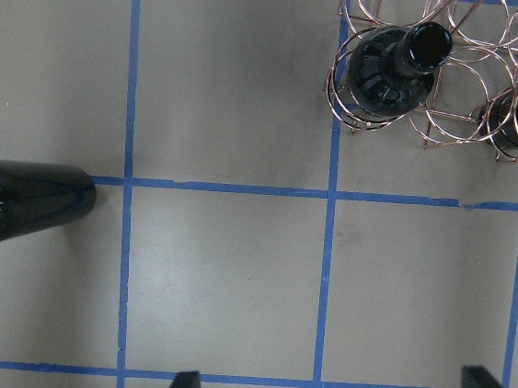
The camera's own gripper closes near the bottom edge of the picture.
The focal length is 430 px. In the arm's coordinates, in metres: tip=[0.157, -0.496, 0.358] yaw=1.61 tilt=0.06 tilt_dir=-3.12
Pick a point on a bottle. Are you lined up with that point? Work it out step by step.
Bottle: pixel (43, 197)
Where the gripper would land: (307, 257)
Offset right in the picture ~ -0.245 m
Offset up in the picture ~ 0.076 m
Picture right, in the arm's axes = (cos(yaw), sin(yaw)) = (cos(1.61), sin(1.61)) = (-0.039, 0.999)
Picture up, in the arm's axes = (-sin(yaw), cos(yaw)) = (-0.999, -0.039)
Move = offset right * picture right + offset up * picture up = -0.245 * (-0.039, 0.999) + 0.076 * (-0.999, -0.039) = (-0.066, -0.248) m
Target = tip + move = (0.157, -0.496) + (-0.066, -0.248) = (0.091, -0.744) m
Length of the move = sqrt((-0.066)**2 + (-0.248)**2) = 0.257 m
Lined up (within 0.02 m)? 0.257 >= 0.02, so no
